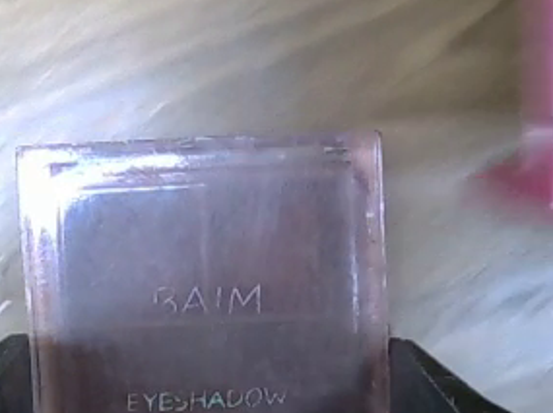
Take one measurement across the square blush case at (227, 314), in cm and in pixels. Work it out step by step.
True size ≈ 6.6 cm
Edge pixels: (31, 324), (386, 307)
Size in pixels = √((386 - 31)² + (324 - 307)²) = 355 px
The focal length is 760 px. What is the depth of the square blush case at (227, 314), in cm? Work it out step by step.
Depth = focal length × true size / size in pixels = 760 × 6.6 / 355 = 14.1 cm
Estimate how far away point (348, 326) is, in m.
0.140
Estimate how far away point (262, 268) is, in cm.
14.0
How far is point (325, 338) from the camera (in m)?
0.140
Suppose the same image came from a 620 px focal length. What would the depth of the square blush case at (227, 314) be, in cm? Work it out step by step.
Depth = focal length × true size / size in pixels = 620 × 6.6 / 355 = 11.5 cm
